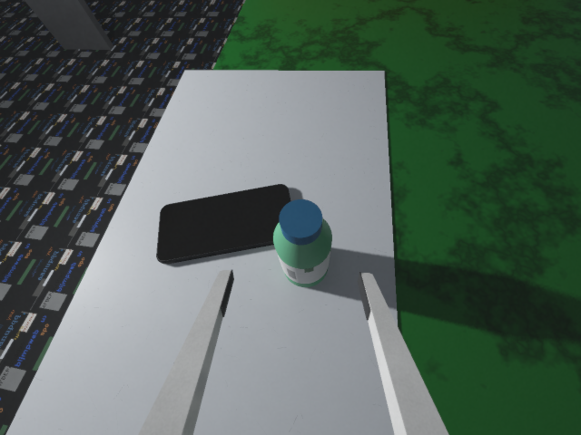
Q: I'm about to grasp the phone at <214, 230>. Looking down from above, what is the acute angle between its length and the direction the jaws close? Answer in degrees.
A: 10°
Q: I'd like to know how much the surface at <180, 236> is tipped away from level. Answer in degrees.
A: 0°
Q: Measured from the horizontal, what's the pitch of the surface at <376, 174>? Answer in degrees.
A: 0°
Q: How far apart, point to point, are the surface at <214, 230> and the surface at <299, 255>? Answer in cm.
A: 13.4 cm
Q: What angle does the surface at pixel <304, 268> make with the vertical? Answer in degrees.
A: 1°
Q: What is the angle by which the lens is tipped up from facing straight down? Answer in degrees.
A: 28°
